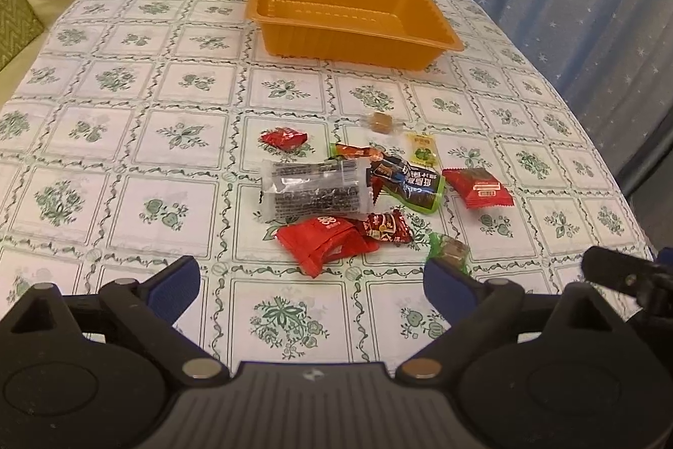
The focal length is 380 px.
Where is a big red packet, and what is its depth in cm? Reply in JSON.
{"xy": [322, 241], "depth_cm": 26.7}
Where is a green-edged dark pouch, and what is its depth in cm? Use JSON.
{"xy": [410, 183], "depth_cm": 33.2}
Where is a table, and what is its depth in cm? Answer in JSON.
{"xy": [87, 133], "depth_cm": 32.4}
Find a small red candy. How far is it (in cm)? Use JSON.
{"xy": [283, 139], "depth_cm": 34.0}
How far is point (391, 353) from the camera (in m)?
0.242
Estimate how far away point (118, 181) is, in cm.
29.7
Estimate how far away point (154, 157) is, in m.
0.322
